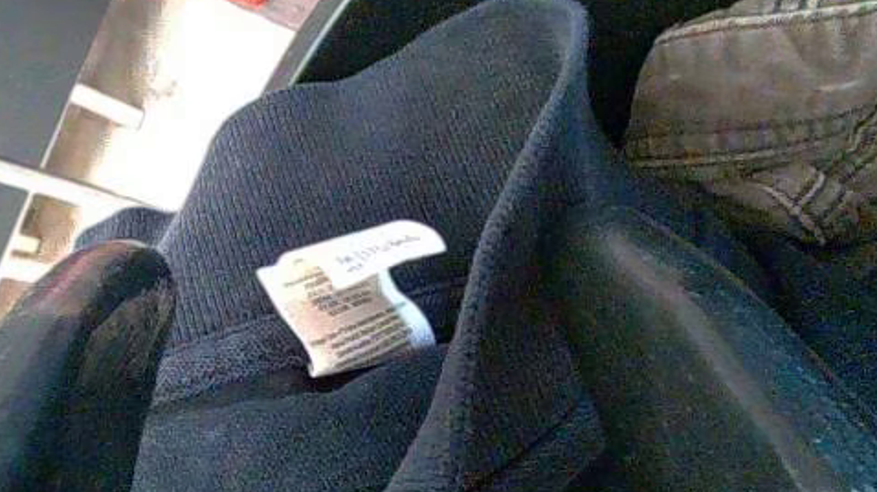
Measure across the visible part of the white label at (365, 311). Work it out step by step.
Actual span ≈ 2.4 cm
Edge pixels: (343, 235), (379, 358)
Apparent span = √((379 - 343)² + (358 - 235)²) = 128 px
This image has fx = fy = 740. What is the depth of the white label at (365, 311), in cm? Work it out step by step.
Distance = focal length × actual span / apparent span = 740 × 2.4 / 128 = 13.9 cm
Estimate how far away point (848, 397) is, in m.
0.06
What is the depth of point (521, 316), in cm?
11.7
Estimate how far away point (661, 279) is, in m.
0.08
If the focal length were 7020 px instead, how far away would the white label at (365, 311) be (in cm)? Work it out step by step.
Distance = focal length × actual span / apparent span = 7020 × 2.4 / 128 = 131.6 cm
